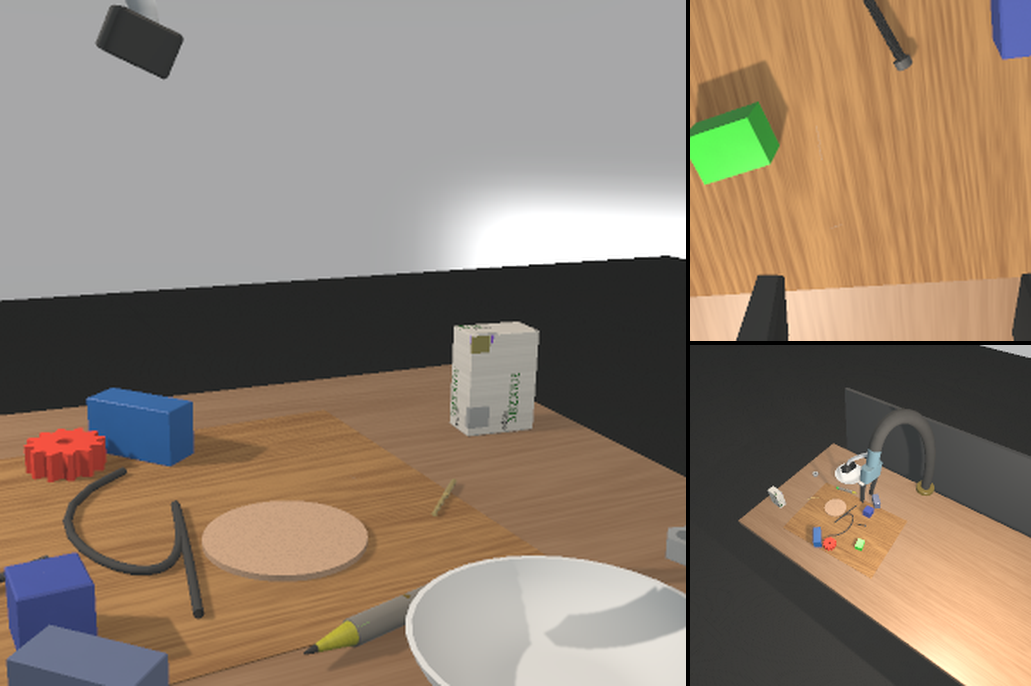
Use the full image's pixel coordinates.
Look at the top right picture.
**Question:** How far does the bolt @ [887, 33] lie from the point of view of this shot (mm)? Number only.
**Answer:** 275

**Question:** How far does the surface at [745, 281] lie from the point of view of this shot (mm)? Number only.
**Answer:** 372

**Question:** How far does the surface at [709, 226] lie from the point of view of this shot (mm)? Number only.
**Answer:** 353

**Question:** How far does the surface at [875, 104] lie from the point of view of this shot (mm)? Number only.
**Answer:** 303

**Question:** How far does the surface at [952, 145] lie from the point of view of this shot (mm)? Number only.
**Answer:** 310

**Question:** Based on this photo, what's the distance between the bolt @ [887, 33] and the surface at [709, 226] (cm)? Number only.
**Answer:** 17.0

